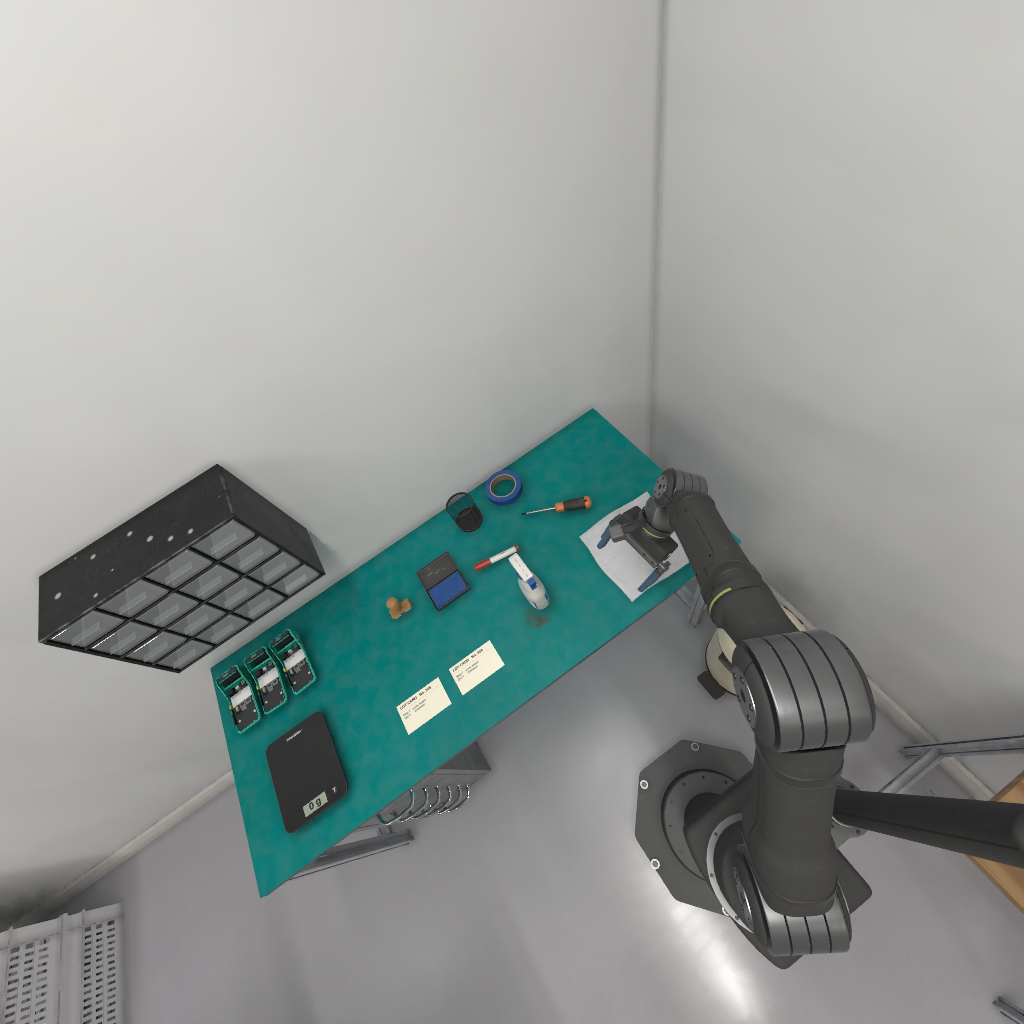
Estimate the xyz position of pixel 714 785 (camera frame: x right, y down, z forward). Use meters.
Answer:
(0.629, 0.850, 1.438)

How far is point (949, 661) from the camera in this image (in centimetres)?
115.9

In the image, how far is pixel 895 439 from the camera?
92.2 centimetres

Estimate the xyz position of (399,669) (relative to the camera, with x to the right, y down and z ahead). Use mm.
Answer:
(-296, 415, 1219)

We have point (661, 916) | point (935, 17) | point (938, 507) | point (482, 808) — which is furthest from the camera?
point (482, 808)

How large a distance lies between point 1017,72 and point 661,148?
1.968 feet

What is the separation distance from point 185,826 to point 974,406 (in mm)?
2802

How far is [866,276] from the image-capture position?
78.6 centimetres

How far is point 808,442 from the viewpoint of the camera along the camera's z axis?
1.128 meters

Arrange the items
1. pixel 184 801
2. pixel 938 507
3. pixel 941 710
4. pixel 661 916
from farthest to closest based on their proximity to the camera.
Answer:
pixel 184 801, pixel 661 916, pixel 941 710, pixel 938 507

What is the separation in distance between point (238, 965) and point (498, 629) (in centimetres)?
163.6

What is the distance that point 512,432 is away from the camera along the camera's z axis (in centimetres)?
137.5

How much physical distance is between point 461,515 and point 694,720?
1120 mm

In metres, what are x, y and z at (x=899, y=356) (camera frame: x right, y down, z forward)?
(0.685, -0.275, 0.818)

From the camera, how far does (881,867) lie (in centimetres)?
136.5

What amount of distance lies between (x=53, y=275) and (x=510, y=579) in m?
1.025

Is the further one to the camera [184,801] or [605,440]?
[184,801]

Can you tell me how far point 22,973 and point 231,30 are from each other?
2.532 metres

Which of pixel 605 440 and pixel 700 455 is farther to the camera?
pixel 700 455

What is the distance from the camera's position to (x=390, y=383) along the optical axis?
3.398 ft

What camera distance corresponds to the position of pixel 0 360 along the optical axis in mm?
663

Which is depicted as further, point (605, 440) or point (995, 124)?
point (605, 440)

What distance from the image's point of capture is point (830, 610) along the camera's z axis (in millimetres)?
1479
